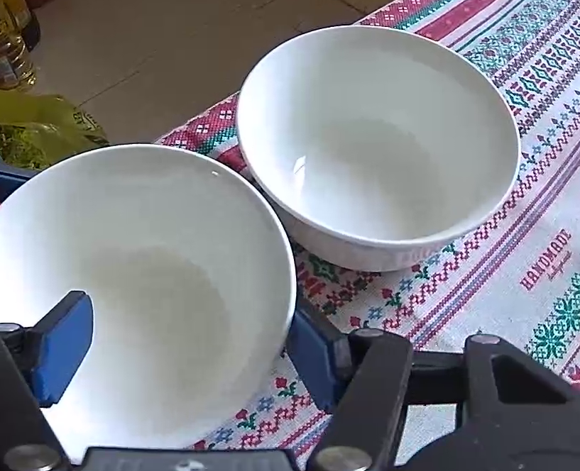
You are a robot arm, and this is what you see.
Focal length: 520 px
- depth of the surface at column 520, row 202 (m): 0.239
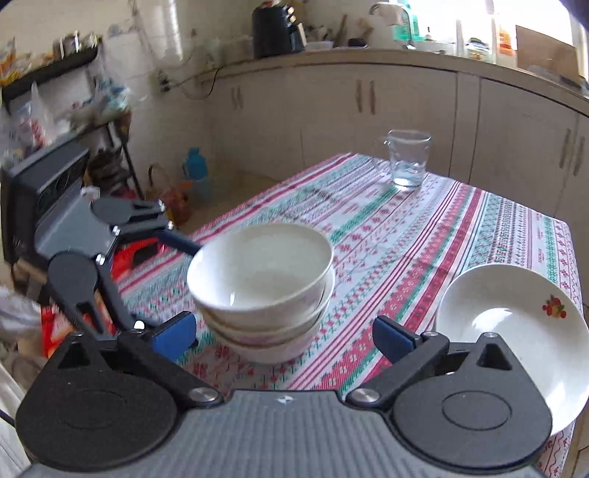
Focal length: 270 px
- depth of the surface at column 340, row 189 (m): 0.478
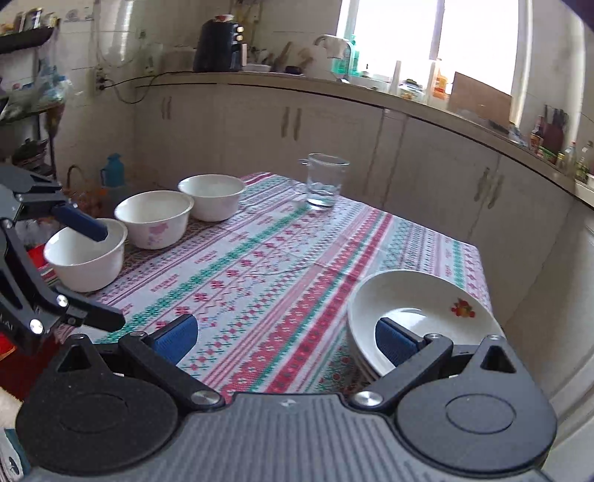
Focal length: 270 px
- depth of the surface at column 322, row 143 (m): 1.052
